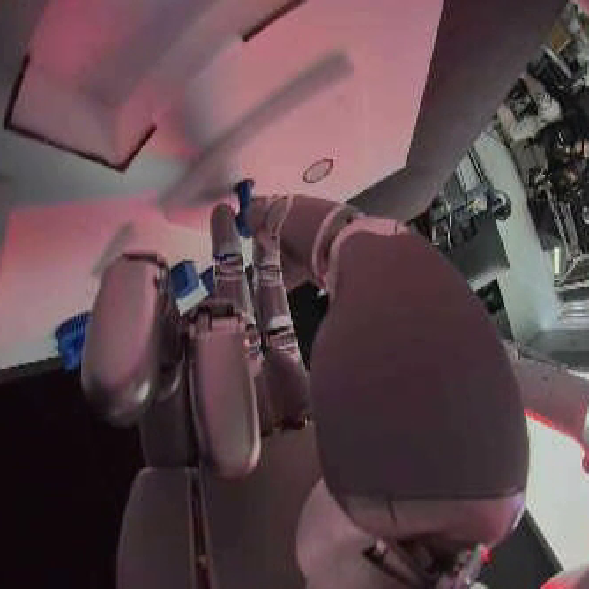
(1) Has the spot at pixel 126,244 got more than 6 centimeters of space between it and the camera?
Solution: Yes
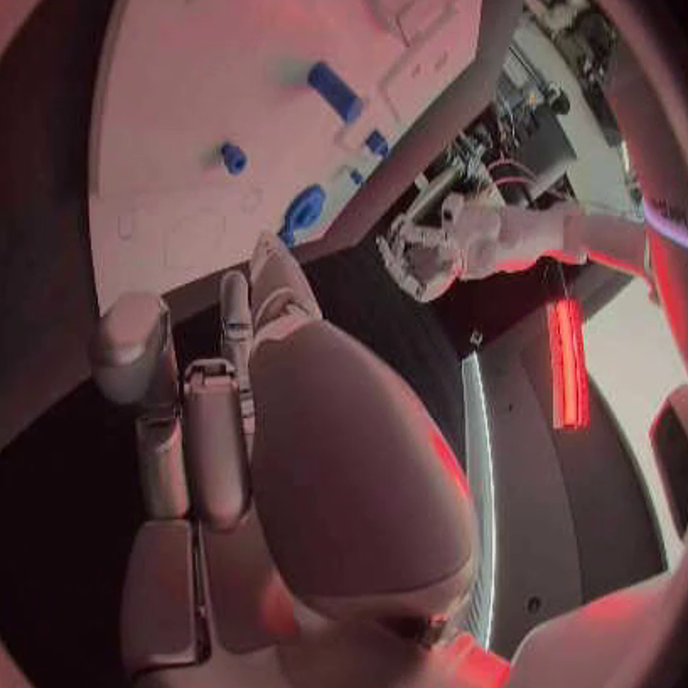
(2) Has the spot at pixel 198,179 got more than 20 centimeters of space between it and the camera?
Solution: No
